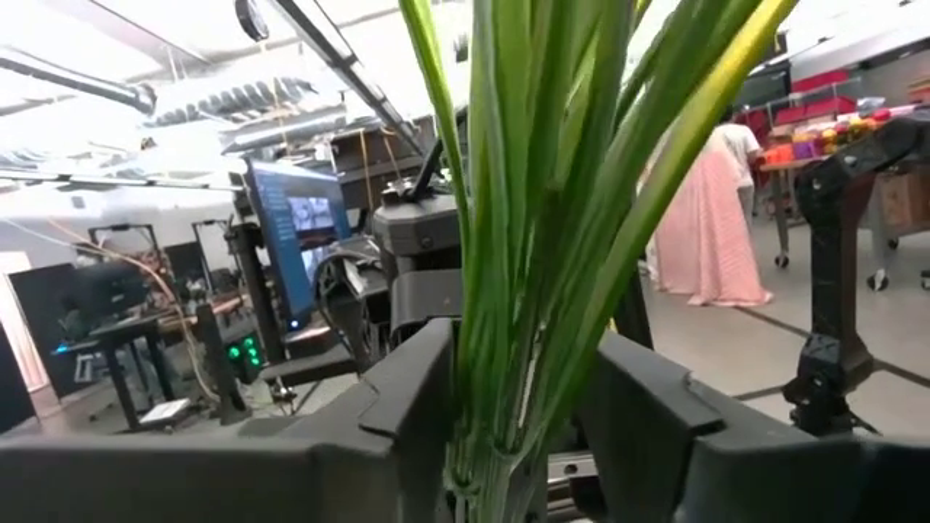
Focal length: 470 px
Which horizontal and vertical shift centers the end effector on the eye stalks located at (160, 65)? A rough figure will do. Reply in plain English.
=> I'd need a view that shows the eye stalks, and this one doesn't.
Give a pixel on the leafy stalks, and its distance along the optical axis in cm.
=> (500, 218), 9 centimetres
